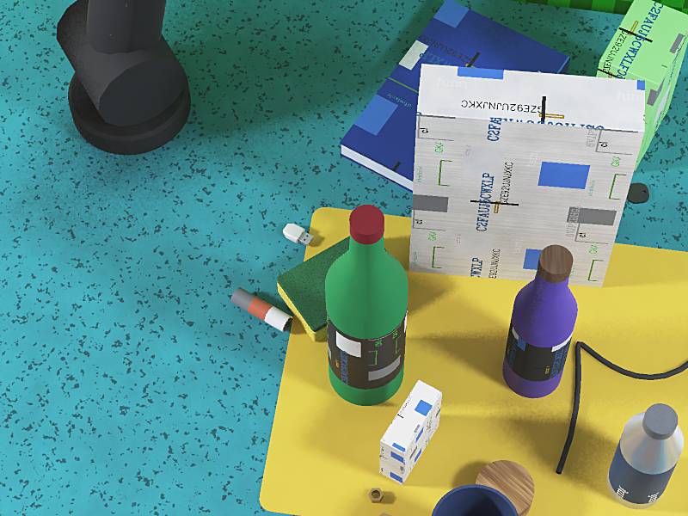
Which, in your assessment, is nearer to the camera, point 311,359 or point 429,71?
point 429,71

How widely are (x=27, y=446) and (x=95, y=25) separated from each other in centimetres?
43.1

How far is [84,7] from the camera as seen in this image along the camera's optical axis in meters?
1.675

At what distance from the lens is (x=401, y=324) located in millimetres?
1484

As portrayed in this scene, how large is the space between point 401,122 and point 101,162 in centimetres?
33.1

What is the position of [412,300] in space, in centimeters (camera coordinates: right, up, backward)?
(7.1, -4.4, -166.0)

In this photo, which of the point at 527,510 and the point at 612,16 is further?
the point at 612,16

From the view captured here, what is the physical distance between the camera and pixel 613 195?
59.39 inches

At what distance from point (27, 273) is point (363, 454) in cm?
40.7

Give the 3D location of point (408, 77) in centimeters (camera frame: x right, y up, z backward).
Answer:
(7.1, 20.0, -177.2)

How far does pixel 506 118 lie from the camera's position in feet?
4.660

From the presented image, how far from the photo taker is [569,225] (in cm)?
156.4

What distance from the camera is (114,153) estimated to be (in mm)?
1748

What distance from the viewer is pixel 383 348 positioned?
4.909ft

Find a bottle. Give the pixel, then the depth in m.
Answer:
(541, 327), 1.477 m

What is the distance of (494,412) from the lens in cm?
159.7

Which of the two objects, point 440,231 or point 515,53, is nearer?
point 440,231

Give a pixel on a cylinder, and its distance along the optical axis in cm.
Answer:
(509,483), 153.2 cm

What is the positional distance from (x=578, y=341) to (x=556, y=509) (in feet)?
0.594
